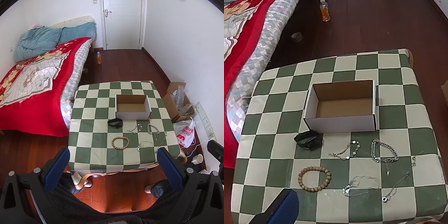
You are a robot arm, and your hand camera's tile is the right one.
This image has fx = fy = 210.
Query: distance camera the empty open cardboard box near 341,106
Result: 24.3 in.
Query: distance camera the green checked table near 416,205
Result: 16.0 in.
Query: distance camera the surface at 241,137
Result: 24.9 in.
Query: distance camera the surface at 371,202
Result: 17.2 in.
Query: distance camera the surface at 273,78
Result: 30.4 in.
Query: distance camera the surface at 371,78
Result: 26.2 in.
